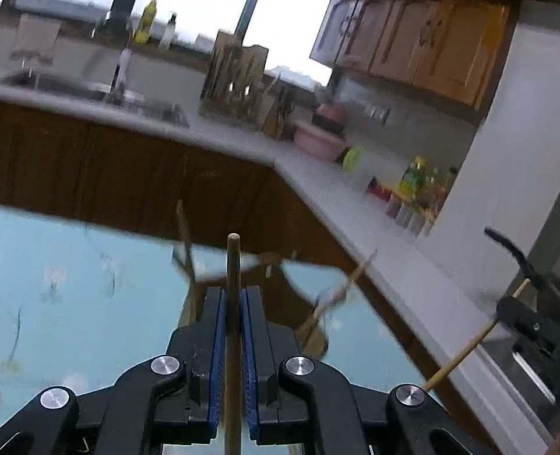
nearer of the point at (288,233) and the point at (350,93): point at (288,233)
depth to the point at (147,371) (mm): 71
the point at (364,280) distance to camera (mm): 838
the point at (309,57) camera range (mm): 1966
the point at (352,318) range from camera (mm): 684
